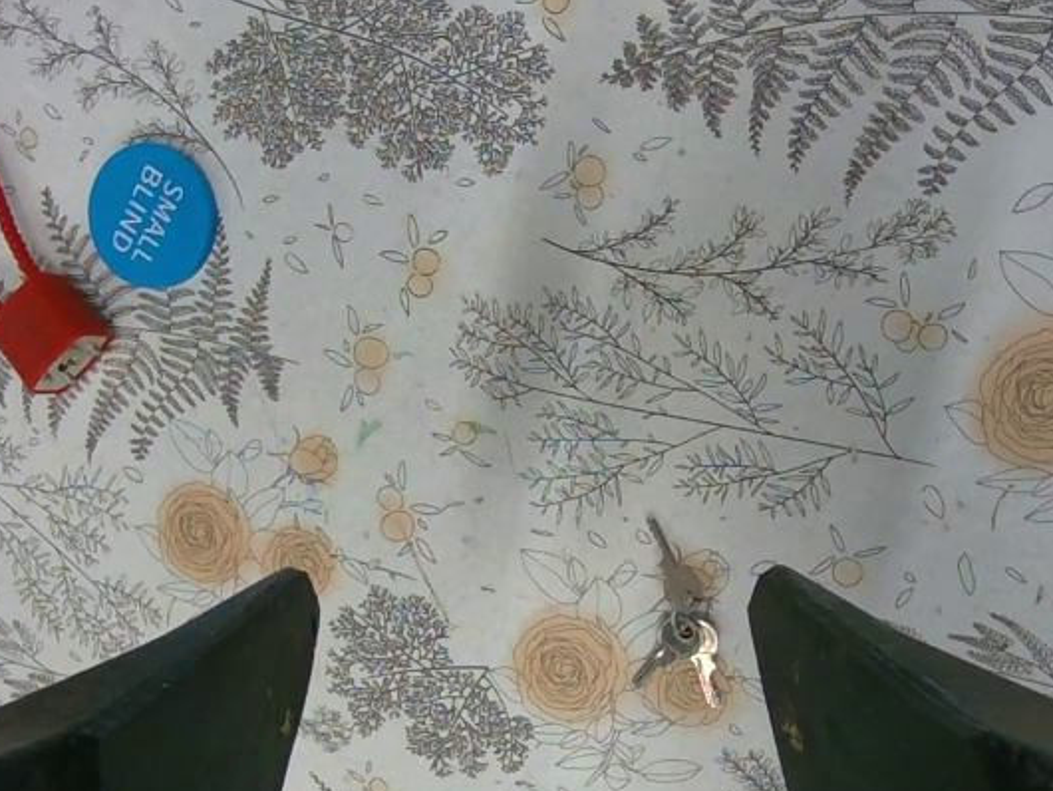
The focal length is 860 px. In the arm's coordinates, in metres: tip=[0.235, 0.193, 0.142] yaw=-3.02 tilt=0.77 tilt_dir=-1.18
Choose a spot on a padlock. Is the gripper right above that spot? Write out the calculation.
Padlock: at (52, 334)
Spot straight below the gripper: (641, 476)
Offset right in the picture ~ -0.207 m
Offset up in the picture ~ 0.047 m
Picture right, in the arm's axes = (cos(yaw), sin(yaw)) = (cos(-3.02), sin(-3.02)) = (-0.993, -0.121)
Picture up, in the arm's axes = (-sin(yaw), cos(yaw)) = (0.121, -0.993)
Move = offset right * picture right + offset up * picture up = -0.207 * (-0.993, -0.121) + 0.047 * (0.121, -0.993) = (0.211, -0.022) m
Goal = tip + move = (0.235, 0.193) + (0.211, -0.022) = (0.446, 0.171) m
Distance to move = sqrt(0.211**2 + (-0.022)**2) = 0.212 m
Lined up (within 0.02 m)? 0.212 >= 0.02, so no
